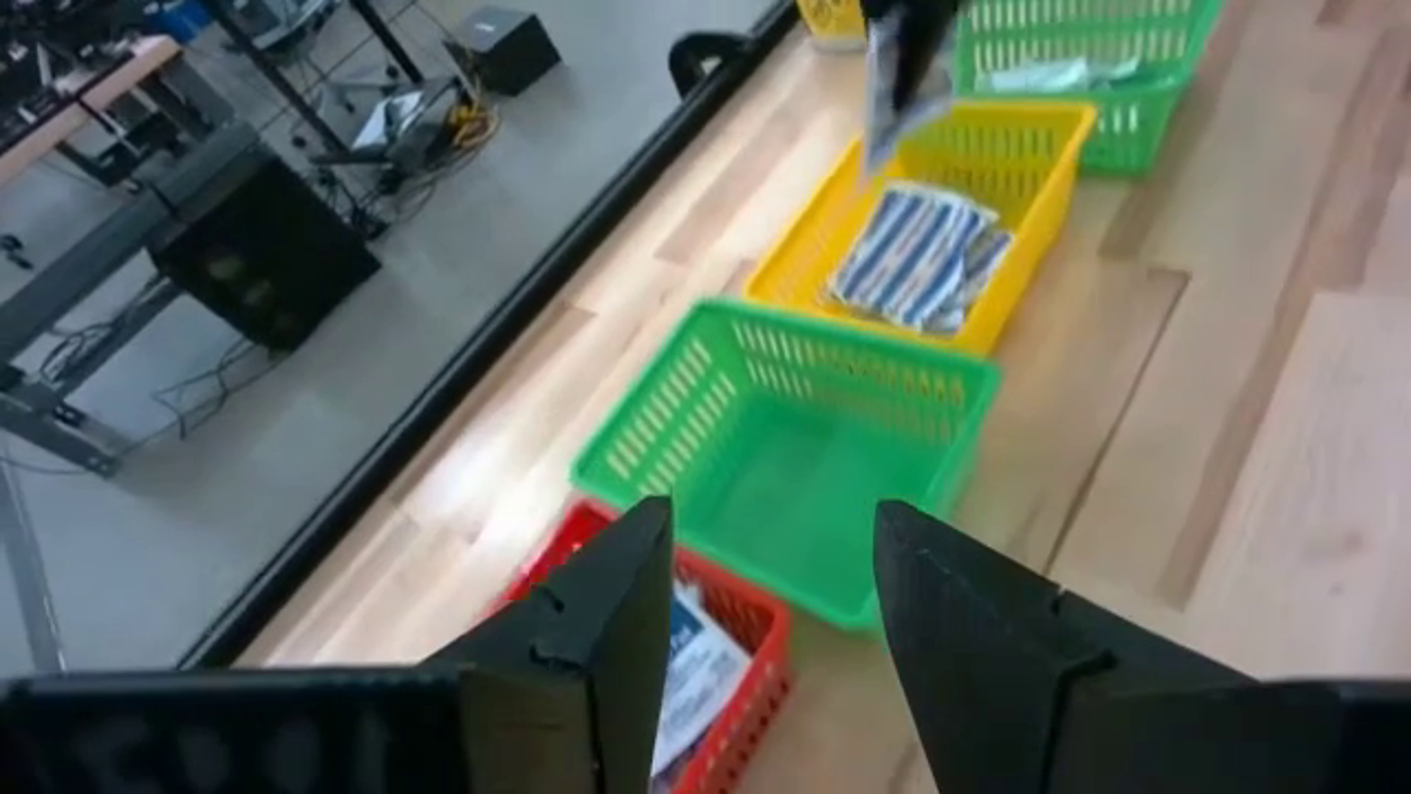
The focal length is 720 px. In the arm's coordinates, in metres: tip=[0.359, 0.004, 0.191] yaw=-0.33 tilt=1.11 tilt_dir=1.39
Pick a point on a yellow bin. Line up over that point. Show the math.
Yellow bin: at (1002, 146)
Spot straight below the gripper: below the image
Offset right in the image: about 0.105 m
Offset up in the image: about 0.280 m
Image right, in the arm's axes = (cos(yaw), sin(yaw)) = (cos(-0.33), sin(-0.33)) = (0.946, -0.324)
Image up, in the arm's axes = (-sin(yaw), cos(yaw)) = (0.324, 0.946)
Move = offset right * image right + offset up * image up = 0.105 * (0.946, -0.324) + 0.280 * (0.324, 0.946) = (0.190, 0.231) m
Target = tip + move = (0.359, 0.004) + (0.190, 0.231) = (0.549, 0.235) m
Length of the move = sqrt(0.190^2 + 0.231^2) = 0.299 m
Already lined up (within 0.02 m)? 0.299 >= 0.02, so no
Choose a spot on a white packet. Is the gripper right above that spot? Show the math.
White packet: at (889, 129)
Spot straight below the gripper: below the image
Offset right in the image: about 0.043 m
Offset up in the image: about 0.195 m
Image right, in the arm's axes = (cos(yaw), sin(yaw)) = (cos(-0.33), sin(-0.33)) = (0.946, -0.324)
Image up, in the arm's axes = (-sin(yaw), cos(yaw)) = (0.324, 0.946)
Move = offset right * image right + offset up * image up = 0.043 * (0.946, -0.324) + 0.195 * (0.324, 0.946) = (0.104, 0.171) m
Target = tip + move = (0.359, 0.004) + (0.104, 0.171) = (0.463, 0.175) m
Length of the move = sqrt(0.104^2 + 0.171^2) = 0.200 m
Lined up (within 0.02 m)? 0.200 >= 0.02, so no
